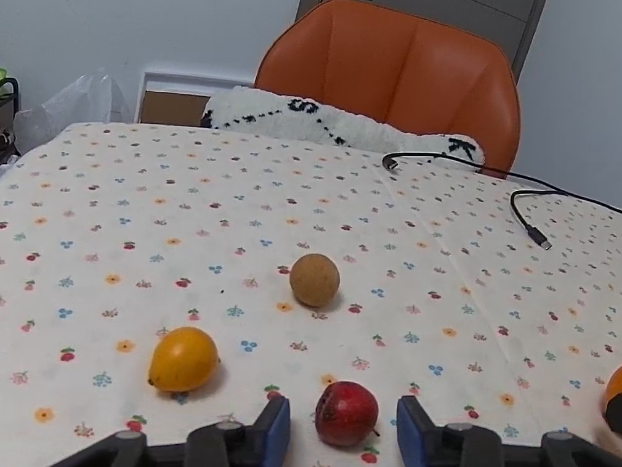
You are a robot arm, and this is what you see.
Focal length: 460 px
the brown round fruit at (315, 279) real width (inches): 1
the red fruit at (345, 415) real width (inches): 1
